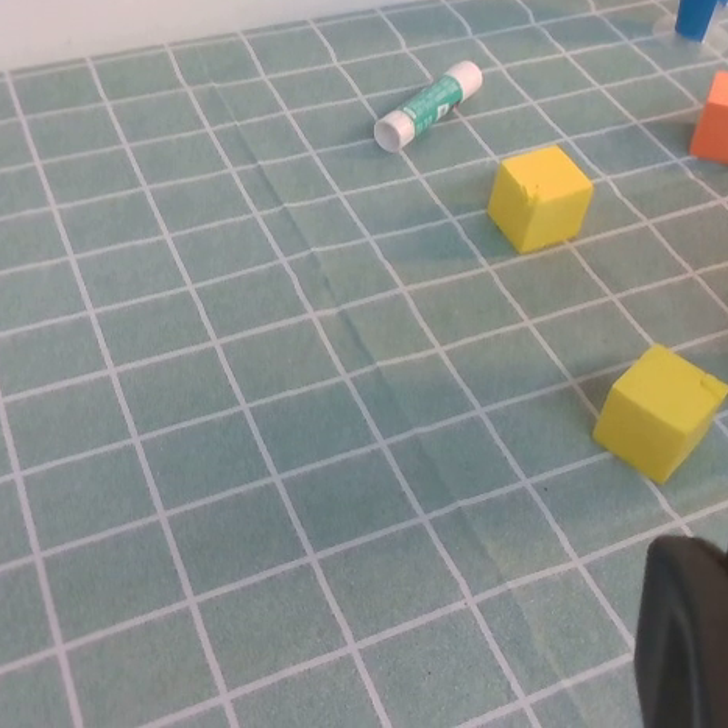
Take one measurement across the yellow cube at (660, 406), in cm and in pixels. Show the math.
Actual span ≈ 4.7 cm
Edge pixels: (625, 460), (689, 364)
Apparent span = √((689 − 625)² + (460 − 364)²) = 115 px
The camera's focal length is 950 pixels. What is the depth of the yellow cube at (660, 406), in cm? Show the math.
Depth = focal length × actual span ÷ apparent span = 950 × 4.7 ÷ 115 = 38.8 cm
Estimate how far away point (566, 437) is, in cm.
40.9
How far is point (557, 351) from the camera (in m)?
0.44
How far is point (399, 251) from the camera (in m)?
0.48
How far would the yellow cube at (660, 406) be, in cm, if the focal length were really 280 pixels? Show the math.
Depth = focal length × actual span ÷ apparent span = 280 × 4.7 ÷ 115 = 11.4 cm
